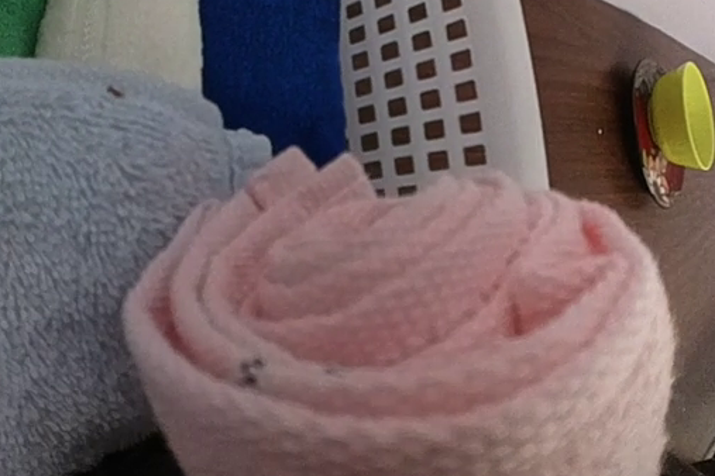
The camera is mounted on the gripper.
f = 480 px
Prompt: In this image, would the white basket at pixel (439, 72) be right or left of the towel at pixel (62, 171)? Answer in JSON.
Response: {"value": "right"}

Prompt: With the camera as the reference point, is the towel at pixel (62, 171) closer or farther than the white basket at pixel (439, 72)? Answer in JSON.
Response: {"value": "closer"}

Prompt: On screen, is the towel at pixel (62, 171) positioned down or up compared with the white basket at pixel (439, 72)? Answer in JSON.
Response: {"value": "down"}

